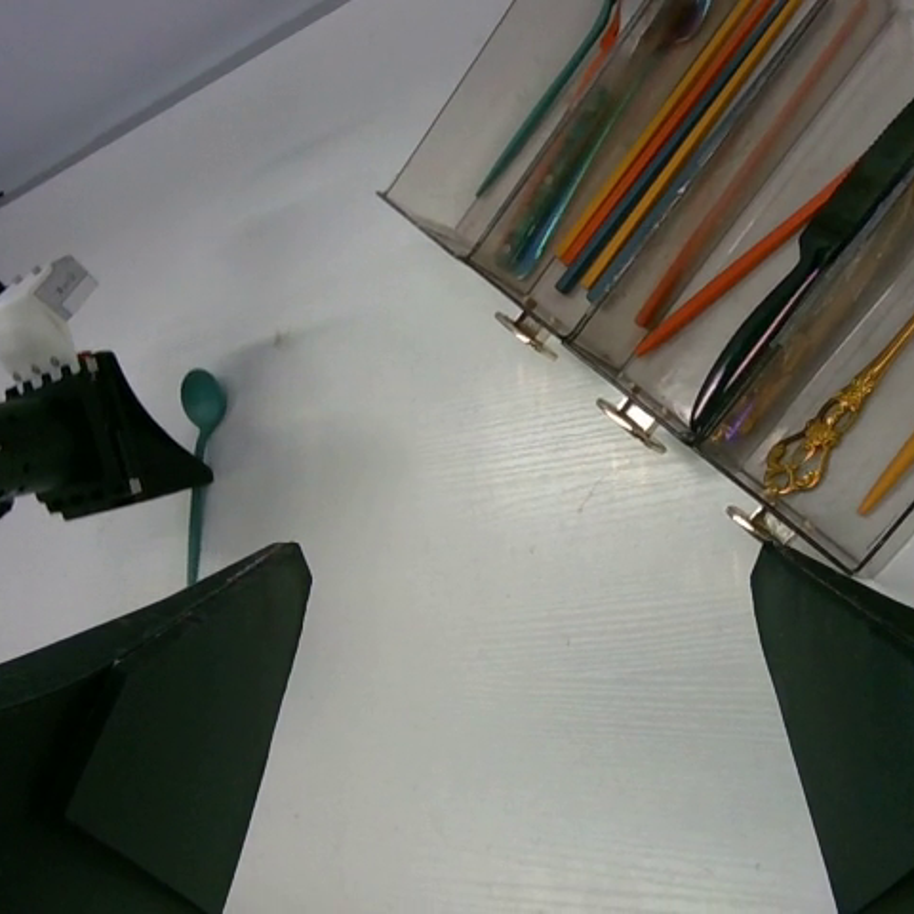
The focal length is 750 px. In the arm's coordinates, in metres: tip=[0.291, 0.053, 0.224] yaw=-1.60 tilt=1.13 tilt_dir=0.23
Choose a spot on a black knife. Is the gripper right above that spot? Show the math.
Black knife: pixel (880, 170)
Spot straight below the gripper: (776, 586)
Gap right in the image ~ 0.063 m
Gap up in the image ~ 0.183 m
Image right, in the arm's axes = (cos(yaw), sin(yaw)) = (cos(-1.60), sin(-1.60)) = (-0.029, -1.000)
Image up, in the arm's axes = (-sin(yaw), cos(yaw)) = (1.000, -0.029)
Move = gap right * image right + gap up * image up = 0.063 * (-0.029, -1.000) + 0.183 * (1.000, -0.029) = (0.181, -0.068) m
Goal = tip + move = (0.291, 0.053) + (0.181, -0.068) = (0.472, -0.015) m
Distance to move = sqrt(0.181**2 + (-0.068)**2) = 0.193 m
Lined up (within 0.02 m)? 0.193 >= 0.02, so no
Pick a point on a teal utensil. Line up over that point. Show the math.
Teal utensil: pixel (555, 90)
Spot straight below the gripper: (776, 586)
Gap right in the image ~ -0.102 m
Gap up in the image ~ 0.289 m
Image right, in the arm's axes = (cos(yaw), sin(yaw)) = (cos(-1.60), sin(-1.60)) = (-0.029, -1.000)
Image up, in the arm's axes = (-sin(yaw), cos(yaw)) = (1.000, -0.029)
Move = gap right * image right + gap up * image up = -0.102 * (-0.029, -1.000) + 0.289 * (1.000, -0.029) = (0.292, 0.094) m
Goal = tip + move = (0.291, 0.053) + (0.292, 0.094) = (0.583, 0.147) m
Distance to move = sqrt(0.292**2 + 0.094**2) = 0.307 m
Lined up to begin with (within 0.02 m)? 0.307 >= 0.02, so no
